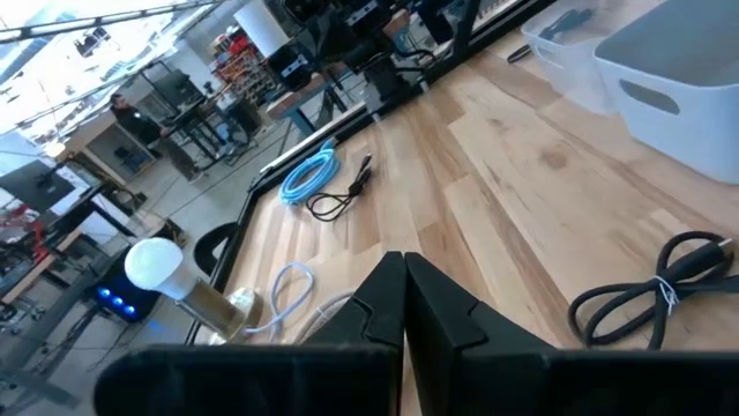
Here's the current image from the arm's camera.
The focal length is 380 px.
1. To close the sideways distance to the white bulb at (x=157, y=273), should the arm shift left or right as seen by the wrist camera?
left
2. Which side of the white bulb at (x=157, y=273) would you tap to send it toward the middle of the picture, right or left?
left
